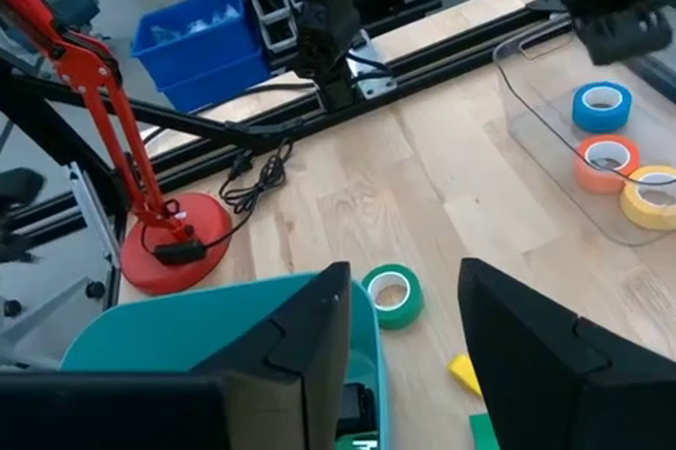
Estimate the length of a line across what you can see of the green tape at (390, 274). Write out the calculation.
True size ≈ 6.3 cm
Edges: (383, 266), (408, 324)
Apparent size = sqrt((408 - 383)^2 + (324 - 266)^2) = 63 px
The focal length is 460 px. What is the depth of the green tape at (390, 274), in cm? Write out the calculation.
Depth = focal length * true size / apparent size = 460 * 6.3 / 63 = 46.0 cm
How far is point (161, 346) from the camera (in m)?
0.429
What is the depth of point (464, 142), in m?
0.586
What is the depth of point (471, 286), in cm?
9.5
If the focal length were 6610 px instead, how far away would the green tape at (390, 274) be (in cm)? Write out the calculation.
Depth = focal length * true size / apparent size = 6610 * 6.3 / 63 = 661.0 cm
